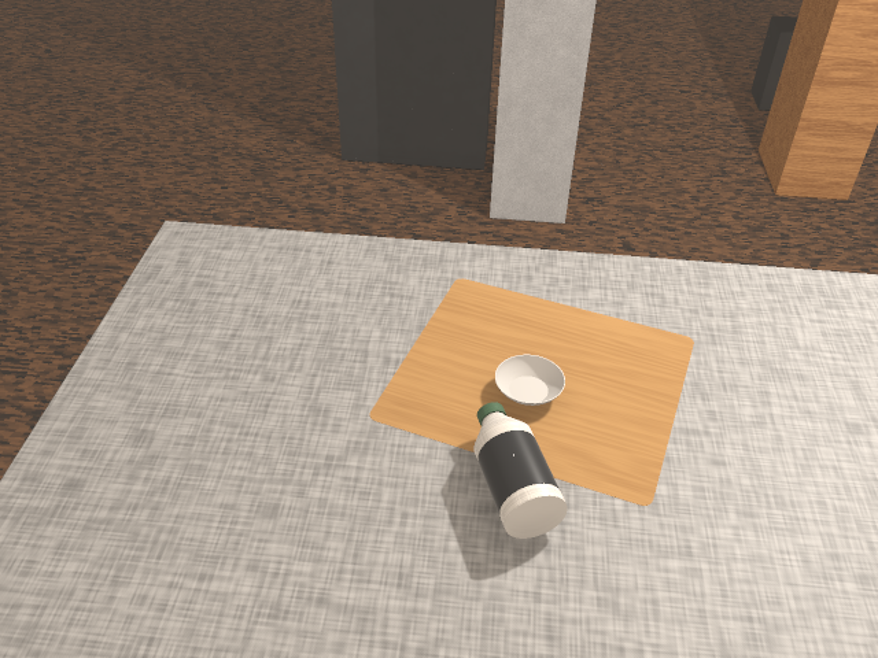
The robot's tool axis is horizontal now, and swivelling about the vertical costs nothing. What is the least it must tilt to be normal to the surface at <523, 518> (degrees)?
0°
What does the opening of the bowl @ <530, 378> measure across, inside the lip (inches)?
3.1 inches
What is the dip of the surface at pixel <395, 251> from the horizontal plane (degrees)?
0°
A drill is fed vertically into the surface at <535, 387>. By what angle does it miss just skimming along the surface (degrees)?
89°
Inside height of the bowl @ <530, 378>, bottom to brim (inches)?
0.7 inches
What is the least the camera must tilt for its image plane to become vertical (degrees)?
41°
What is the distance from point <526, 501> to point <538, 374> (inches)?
9.3 inches
